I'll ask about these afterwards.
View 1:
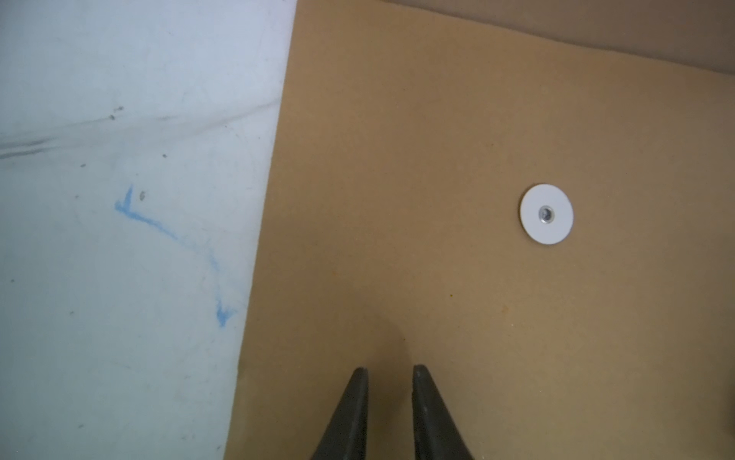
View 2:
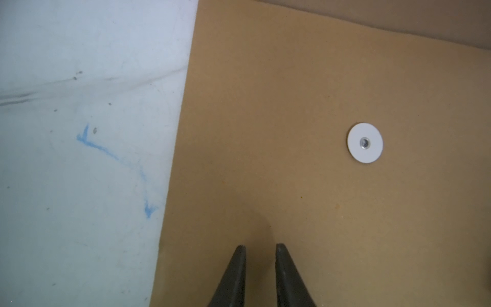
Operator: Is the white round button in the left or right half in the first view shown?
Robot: right
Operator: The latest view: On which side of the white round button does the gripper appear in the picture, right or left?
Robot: left
